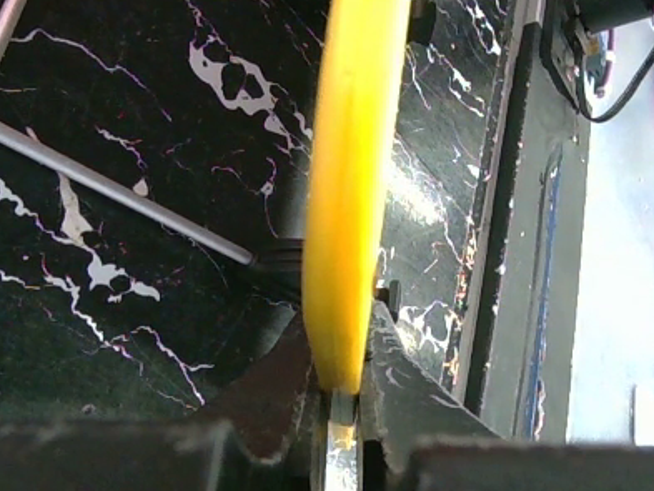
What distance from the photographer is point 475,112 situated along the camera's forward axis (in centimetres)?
40.6

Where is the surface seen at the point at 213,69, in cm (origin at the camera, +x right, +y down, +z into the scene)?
(-4.2, -6.6, 24.2)

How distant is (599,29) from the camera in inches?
21.88

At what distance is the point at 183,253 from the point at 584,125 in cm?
44.8

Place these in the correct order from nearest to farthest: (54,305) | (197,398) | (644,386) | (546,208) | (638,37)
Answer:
(54,305) → (197,398) → (546,208) → (644,386) → (638,37)

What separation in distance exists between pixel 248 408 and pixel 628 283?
23.64 inches

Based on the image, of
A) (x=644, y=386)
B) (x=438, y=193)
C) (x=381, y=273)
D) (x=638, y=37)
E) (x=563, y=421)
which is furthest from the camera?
(x=638, y=37)

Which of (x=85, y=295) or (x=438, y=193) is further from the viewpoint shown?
(x=438, y=193)

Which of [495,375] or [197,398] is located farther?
[495,375]

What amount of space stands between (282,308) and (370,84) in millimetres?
182

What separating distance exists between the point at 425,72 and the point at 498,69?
10.4 centimetres

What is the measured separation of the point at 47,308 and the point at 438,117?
0.250 meters

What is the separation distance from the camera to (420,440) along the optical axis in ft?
0.268

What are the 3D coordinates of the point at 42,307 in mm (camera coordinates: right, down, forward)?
(-79, 17, 183)

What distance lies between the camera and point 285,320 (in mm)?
256

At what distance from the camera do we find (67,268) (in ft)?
0.622

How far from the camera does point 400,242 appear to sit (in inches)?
12.74

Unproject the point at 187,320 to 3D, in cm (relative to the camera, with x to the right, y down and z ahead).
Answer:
(-4.7, 2.5, 22.0)

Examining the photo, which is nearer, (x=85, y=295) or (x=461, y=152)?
(x=85, y=295)

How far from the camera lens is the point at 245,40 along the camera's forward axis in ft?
0.838

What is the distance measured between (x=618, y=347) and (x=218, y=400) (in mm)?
549

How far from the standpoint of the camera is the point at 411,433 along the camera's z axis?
8.4cm

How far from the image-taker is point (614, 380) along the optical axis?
54.8 cm
